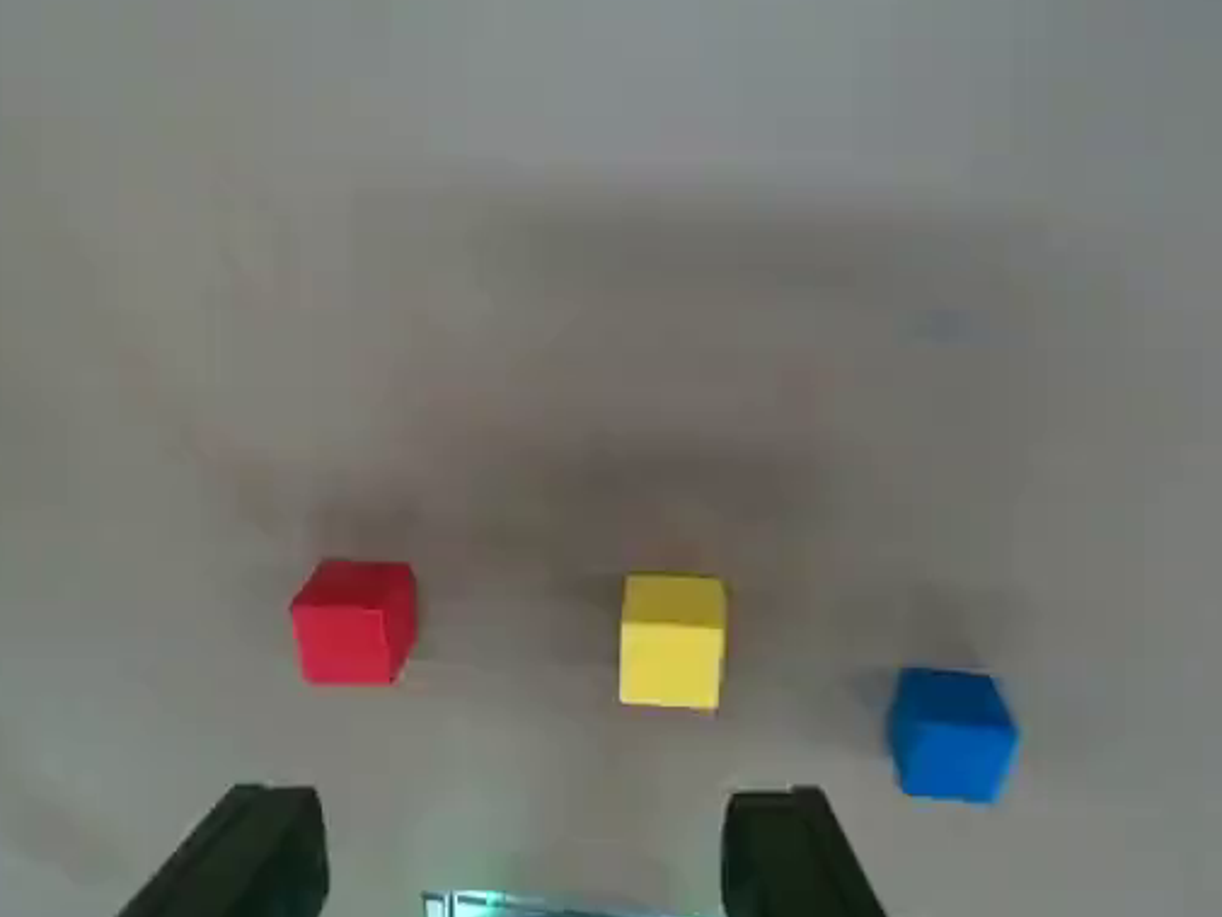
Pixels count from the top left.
- For someone standing across from the camera and looking straight back at it, is the yellow cube @ 676,613 to the left or right of the blue cube @ 952,722?
- Right
- To slide the blue cube @ 952,722 until it touches the red cube @ 354,610, which way, left or right, must the blue cube @ 952,722 be pushed as seen in the image?
- Left
